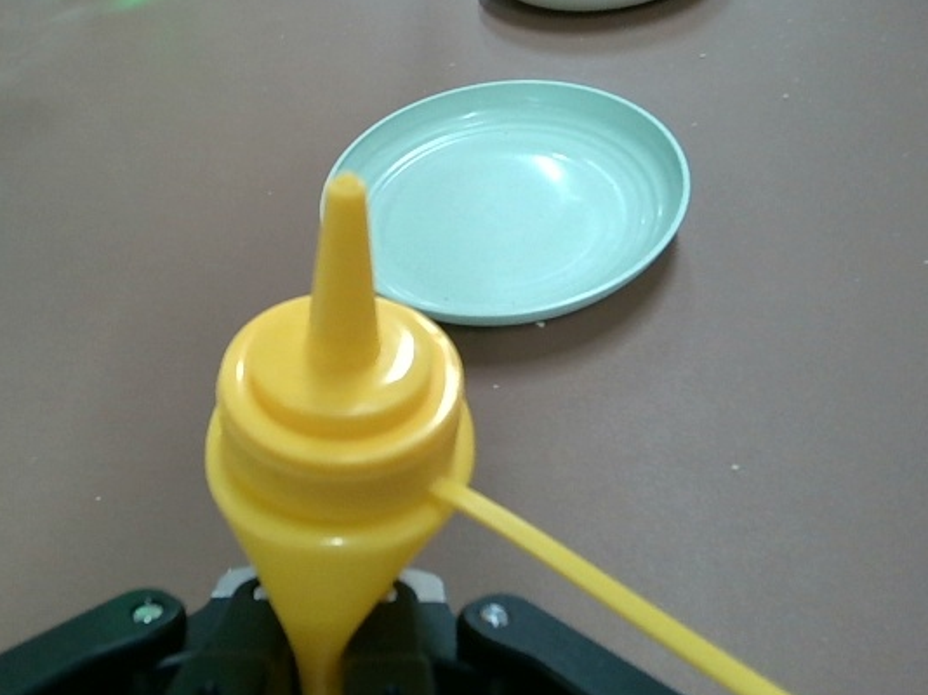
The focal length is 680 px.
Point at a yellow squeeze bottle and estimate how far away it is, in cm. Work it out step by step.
Pixel: (341, 419)
Edges: (217, 381), (450, 510)
Span in the image = sqrt((450 - 217)^2 + (510 - 381)^2) = 266 px
Physical span ≈ 4.0 cm
Depth = focal length * physical span / span in the image = 680 * 4.0 / 266 = 10.2 cm
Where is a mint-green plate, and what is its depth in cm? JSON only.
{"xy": [522, 197], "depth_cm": 38.4}
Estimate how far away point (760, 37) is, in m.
0.460
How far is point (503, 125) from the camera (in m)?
0.425
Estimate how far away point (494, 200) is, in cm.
38.8
